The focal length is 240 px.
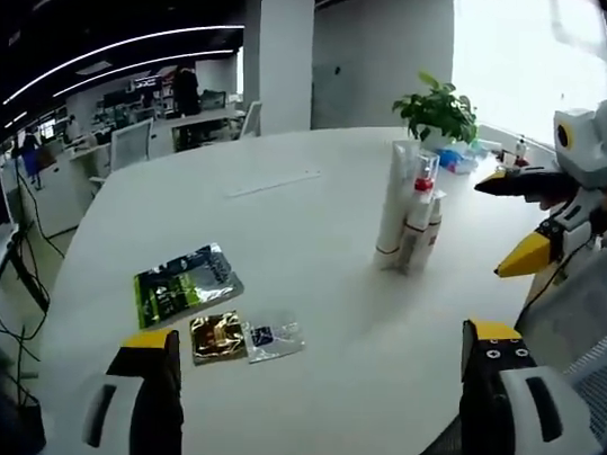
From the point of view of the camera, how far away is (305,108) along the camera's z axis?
2.948 meters

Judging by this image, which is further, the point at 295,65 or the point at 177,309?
the point at 295,65

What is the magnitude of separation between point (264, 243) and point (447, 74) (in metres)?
2.660

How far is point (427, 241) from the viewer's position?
0.988ft

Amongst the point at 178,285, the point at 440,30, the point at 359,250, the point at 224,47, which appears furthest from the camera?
the point at 224,47

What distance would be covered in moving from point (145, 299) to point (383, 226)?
0.352 metres

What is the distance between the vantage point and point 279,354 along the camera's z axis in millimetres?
233

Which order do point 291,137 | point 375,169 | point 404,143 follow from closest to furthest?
point 404,143 → point 375,169 → point 291,137

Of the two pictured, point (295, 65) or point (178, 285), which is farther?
point (295, 65)

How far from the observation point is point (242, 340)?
0.245 metres

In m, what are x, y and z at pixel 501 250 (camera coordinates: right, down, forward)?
(0.396, 0.052, 0.357)

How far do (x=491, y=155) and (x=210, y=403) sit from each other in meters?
1.611

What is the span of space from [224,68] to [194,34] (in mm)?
1060

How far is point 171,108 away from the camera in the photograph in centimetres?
293.9

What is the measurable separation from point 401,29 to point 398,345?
3.197 m

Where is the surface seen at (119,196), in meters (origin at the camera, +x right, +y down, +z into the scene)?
(-0.568, -0.086, 0.571)

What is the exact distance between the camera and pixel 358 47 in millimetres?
2539

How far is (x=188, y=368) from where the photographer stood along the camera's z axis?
208 mm

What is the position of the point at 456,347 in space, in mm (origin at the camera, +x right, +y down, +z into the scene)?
(180, 147, 217)

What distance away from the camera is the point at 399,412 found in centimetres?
16.6

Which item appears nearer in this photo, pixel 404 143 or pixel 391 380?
pixel 391 380

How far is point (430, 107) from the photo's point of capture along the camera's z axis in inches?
31.46

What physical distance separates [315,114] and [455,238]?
383.9cm
